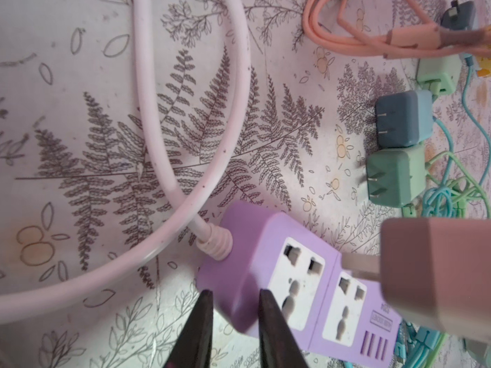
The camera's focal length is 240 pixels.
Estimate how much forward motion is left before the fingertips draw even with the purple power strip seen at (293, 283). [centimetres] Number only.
1.6

